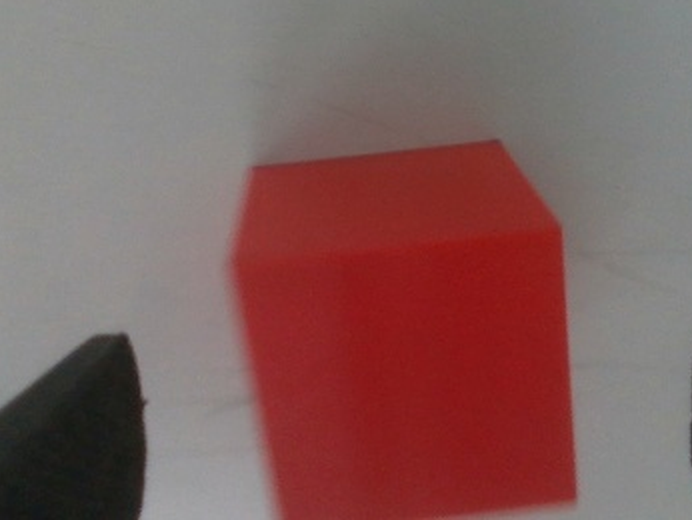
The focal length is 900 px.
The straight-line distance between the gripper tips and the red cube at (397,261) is 1 inch.
